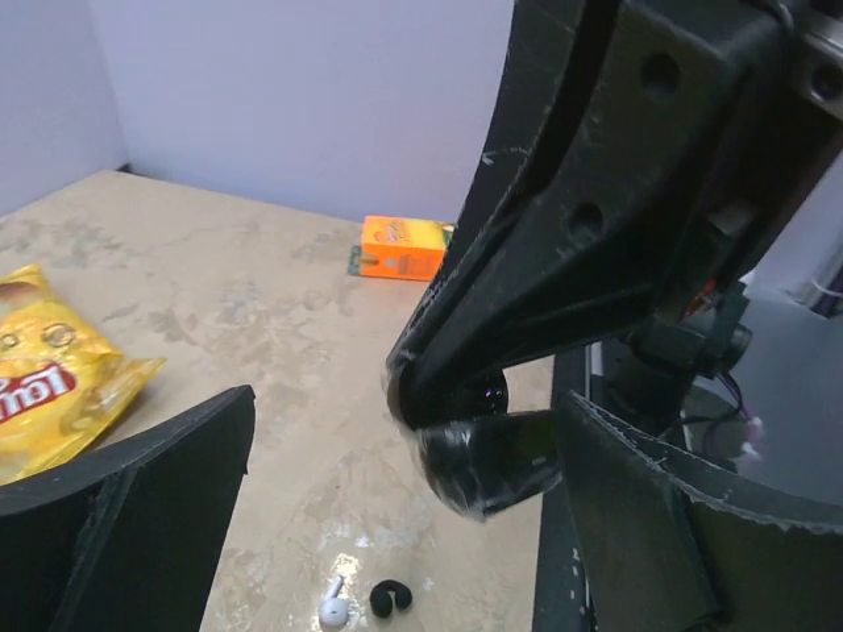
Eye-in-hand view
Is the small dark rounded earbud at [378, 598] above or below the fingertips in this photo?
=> Below.
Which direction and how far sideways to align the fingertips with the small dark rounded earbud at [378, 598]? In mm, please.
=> 24mm to the left.
